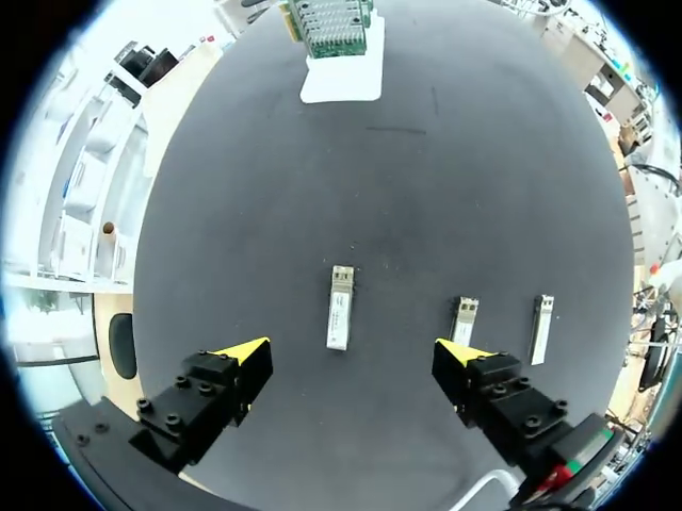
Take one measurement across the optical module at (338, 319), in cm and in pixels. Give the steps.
Physical size ≈ 5.8 cm
Edges: (336, 349), (344, 266)
Size in the image = √((344 − 336)² + (349 − 266)²) = 83 px
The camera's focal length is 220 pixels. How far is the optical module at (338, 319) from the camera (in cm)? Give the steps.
Distance from the camera = focal length × physical size / size in the image = 220 × 5.8 / 83 = 15.4 cm
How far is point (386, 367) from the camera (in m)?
0.146
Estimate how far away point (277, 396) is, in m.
0.152
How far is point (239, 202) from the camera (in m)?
0.177
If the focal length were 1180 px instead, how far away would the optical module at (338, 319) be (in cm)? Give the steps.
Distance from the camera = focal length × physical size / size in the image = 1180 × 5.8 / 83 = 82.5 cm
